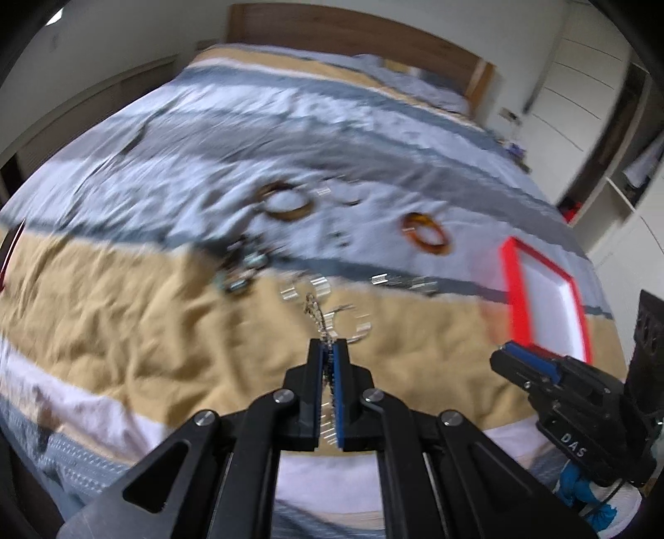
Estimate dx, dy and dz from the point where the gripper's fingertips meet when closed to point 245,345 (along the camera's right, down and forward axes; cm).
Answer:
(-6.8, 2.0, 6.8)

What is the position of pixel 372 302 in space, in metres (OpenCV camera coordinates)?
(0.044, 0.023, 0.254)

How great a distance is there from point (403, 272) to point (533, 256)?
0.946 feet

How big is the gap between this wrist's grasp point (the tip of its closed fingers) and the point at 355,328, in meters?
0.106

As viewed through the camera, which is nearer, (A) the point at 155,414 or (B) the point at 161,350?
(A) the point at 155,414

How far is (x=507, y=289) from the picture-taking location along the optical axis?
0.317 meters

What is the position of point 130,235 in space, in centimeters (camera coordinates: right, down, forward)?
(-23.5, -5.2, 23.3)

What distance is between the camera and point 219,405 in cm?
16.8

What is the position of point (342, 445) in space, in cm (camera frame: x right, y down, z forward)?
(0.4, 4.9, 6.3)

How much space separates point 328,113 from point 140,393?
696 millimetres

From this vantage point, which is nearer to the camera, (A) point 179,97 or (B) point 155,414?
(B) point 155,414

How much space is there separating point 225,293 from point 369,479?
20.5cm

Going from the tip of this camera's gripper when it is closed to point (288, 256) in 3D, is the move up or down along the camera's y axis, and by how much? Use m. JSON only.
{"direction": "up", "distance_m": 0.059}

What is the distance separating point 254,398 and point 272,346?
4.7 cm

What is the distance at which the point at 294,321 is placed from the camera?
0.224m

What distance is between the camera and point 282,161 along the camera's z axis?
375 millimetres

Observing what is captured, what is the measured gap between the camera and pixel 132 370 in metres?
0.164

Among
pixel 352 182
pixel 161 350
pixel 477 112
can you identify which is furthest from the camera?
pixel 477 112

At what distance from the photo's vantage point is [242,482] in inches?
1.64

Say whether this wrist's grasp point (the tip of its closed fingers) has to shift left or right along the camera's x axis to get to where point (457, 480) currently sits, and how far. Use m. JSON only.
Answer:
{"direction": "right", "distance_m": 0.033}

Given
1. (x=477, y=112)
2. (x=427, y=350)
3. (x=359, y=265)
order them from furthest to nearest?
(x=477, y=112)
(x=359, y=265)
(x=427, y=350)

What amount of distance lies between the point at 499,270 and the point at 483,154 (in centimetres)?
66.1

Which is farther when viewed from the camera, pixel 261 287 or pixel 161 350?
pixel 261 287

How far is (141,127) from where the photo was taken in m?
0.390

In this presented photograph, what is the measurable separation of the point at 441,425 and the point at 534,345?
273 millimetres

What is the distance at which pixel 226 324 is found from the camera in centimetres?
20.4

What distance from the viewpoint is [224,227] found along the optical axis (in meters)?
0.267
